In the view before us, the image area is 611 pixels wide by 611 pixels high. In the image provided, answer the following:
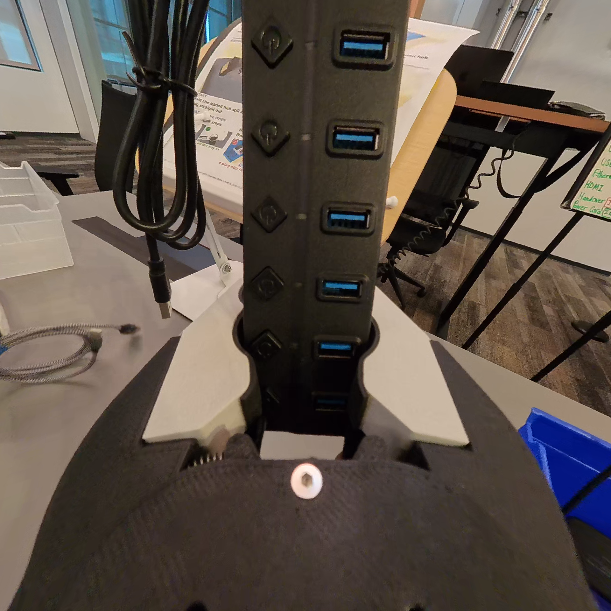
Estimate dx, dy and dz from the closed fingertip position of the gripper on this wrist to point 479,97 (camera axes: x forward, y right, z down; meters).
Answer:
(0.904, 0.717, -0.841)

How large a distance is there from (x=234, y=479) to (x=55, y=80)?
597.0cm

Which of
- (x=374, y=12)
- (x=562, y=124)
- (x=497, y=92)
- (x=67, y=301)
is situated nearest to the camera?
(x=374, y=12)

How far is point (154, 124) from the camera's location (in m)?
0.101

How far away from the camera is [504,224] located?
56.47 inches

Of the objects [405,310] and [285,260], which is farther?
[405,310]

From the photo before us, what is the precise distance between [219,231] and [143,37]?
2491 millimetres

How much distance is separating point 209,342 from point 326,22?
0.098m

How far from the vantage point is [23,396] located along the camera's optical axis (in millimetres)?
245

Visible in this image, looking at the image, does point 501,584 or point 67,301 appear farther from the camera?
point 67,301

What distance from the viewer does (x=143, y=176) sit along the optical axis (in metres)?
0.108

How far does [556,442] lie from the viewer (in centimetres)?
21.0

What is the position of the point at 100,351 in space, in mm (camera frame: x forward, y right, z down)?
(297, -237, 53)

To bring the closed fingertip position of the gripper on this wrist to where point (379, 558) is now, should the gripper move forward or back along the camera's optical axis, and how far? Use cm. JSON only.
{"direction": "back", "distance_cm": 11.2}

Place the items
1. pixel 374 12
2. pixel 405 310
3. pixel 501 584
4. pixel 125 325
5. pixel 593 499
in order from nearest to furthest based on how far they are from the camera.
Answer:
pixel 501 584
pixel 374 12
pixel 593 499
pixel 125 325
pixel 405 310

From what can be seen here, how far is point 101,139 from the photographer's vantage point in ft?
3.658

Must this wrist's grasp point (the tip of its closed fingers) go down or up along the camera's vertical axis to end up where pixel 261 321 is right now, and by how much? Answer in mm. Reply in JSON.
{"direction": "down", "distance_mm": 20}

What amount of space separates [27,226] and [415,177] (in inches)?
19.12

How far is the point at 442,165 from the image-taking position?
5.571 ft

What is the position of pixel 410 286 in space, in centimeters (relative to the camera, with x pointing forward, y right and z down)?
(220.3, 89.9, -16.5)

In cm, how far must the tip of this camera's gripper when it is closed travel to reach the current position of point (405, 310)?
191.3

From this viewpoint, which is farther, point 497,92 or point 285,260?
point 497,92

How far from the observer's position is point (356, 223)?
81mm

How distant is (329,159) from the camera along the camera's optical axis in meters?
0.076

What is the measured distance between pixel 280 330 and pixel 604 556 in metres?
0.351

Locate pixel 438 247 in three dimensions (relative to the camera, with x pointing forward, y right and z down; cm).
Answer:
(155.1, 80.4, -35.2)

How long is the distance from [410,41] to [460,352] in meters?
0.408
